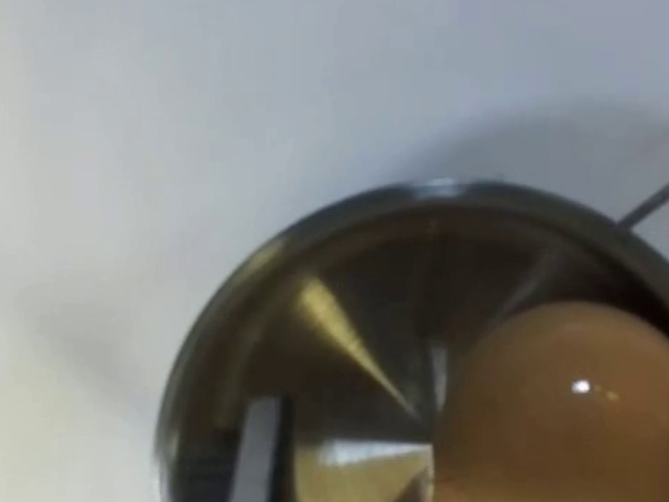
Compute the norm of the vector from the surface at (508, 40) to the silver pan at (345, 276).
Approx. 0.053 metres.
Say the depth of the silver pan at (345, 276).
Approx. 0.191 metres.
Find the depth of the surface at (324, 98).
Approx. 0.200 metres.
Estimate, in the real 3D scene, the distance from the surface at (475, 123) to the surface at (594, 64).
Approx. 0.024 metres.
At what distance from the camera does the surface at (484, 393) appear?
Approx. 0.176 metres.
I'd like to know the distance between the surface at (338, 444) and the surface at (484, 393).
Approx. 0.031 metres.
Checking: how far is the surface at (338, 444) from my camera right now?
Approx. 0.190 metres.
